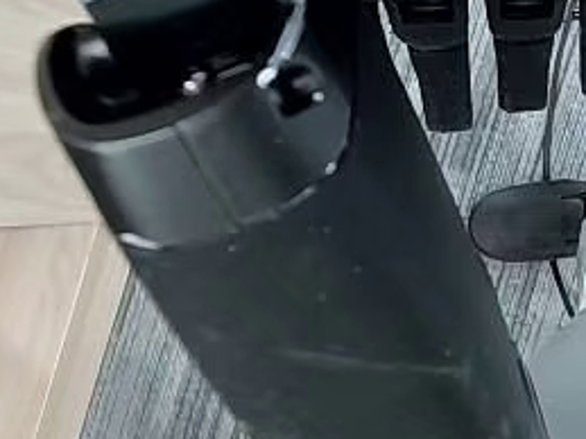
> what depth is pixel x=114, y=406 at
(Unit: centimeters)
Somewhere near 69.5 cm.
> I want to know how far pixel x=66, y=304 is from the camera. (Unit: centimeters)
Somewhere near 63.0 cm.
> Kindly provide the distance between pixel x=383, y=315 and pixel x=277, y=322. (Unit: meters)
That's roughly 0.011 m.
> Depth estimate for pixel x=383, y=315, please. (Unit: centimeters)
Close to 7.6 cm.
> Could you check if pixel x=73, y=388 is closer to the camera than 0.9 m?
yes
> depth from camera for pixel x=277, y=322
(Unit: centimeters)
Somewhere near 7.5 cm.
